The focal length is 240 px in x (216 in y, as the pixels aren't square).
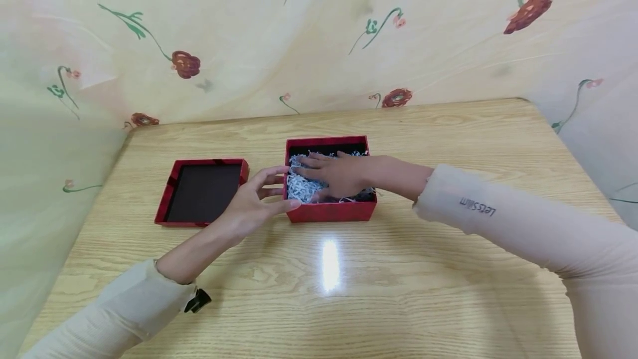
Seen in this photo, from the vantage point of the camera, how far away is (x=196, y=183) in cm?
54.2

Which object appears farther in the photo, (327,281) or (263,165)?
(263,165)

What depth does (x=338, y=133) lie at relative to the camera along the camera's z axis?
0.550 meters

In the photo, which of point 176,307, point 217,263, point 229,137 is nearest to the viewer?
point 176,307

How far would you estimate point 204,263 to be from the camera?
292mm

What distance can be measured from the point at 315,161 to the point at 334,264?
19.8cm

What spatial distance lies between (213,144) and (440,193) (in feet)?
1.649

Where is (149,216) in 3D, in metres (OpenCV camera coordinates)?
(-0.329, 0.083, 0.480)

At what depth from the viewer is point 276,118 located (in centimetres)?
60.8

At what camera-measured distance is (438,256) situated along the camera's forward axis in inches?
15.49

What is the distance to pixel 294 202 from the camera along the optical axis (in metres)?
0.357

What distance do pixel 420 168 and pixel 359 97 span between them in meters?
0.351

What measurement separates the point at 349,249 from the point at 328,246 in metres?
0.037

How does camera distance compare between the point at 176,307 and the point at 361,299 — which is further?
the point at 361,299

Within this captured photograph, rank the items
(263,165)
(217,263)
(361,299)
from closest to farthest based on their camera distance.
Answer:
(361,299)
(217,263)
(263,165)

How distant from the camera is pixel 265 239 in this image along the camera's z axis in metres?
0.435

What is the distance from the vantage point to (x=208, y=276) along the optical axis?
41.0 cm

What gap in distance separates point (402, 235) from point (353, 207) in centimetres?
12.7

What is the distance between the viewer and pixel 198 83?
1.682ft

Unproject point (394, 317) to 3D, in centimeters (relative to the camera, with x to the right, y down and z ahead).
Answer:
(12.6, 23.0, 35.4)

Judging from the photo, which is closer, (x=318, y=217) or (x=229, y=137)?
(x=318, y=217)

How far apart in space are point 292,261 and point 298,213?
0.096 m

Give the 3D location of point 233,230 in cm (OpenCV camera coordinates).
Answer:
(-9.8, 7.1, 29.9)
